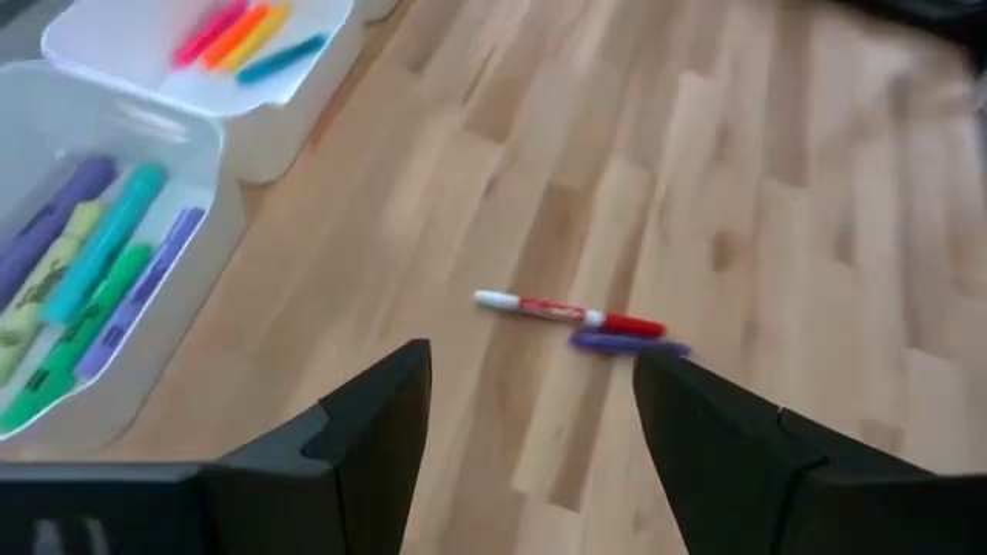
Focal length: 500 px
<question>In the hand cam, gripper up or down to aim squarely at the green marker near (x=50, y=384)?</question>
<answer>down</answer>
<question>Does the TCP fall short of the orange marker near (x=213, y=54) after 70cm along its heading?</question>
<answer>no</answer>
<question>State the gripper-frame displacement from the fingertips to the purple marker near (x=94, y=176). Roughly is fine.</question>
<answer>left by 28cm, then up by 1cm, then forward by 24cm</answer>
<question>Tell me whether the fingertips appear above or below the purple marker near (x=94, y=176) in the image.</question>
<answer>below</answer>
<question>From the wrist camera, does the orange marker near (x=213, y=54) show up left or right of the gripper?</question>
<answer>left</answer>
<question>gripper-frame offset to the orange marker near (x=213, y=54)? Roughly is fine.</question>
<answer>left by 24cm, then up by 9cm, then forward by 34cm</answer>
